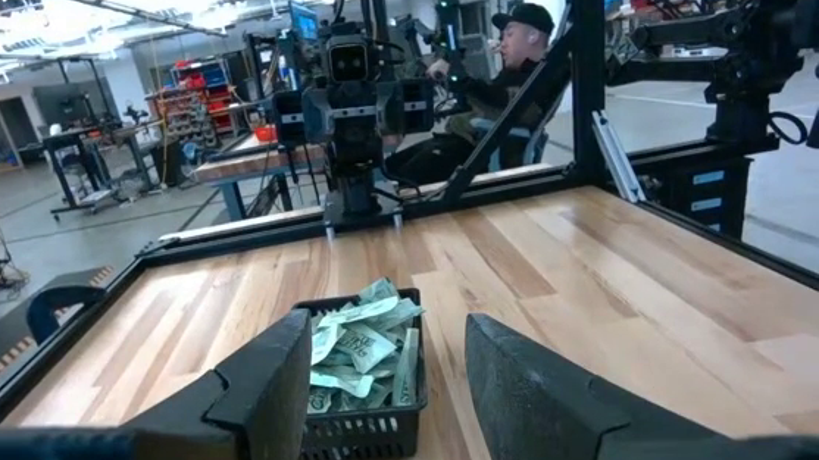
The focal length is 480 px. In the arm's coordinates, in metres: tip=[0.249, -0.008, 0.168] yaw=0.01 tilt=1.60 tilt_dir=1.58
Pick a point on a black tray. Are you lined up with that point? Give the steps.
Black tray: at (350, 435)
Where the gripper would land if lowered straight down: below the image
Gap right in the image ≈ -0.041 m
Gap up in the image ≈ 0.151 m
Image right, in the arm's axes = (cos(yaw), sin(yaw)) = (cos(0.01), sin(0.01)) = (1.000, 0.010)
Image up, in the arm's axes = (-sin(yaw), cos(yaw)) = (-0.010, 1.000)
Move = gap right × image right + gap up × image up = -0.041 × (1.000, 0.010) + 0.151 × (-0.010, 1.000) = (-0.043, 0.151) m
New position = tip + move = (0.249, -0.008) + (-0.043, 0.151) = (0.206, 0.143) m
Length of the move = √((-0.043)² + 0.151²) = 0.157 m
Lined up (within 0.02 m)? 0.157 ≥ 0.02, so no
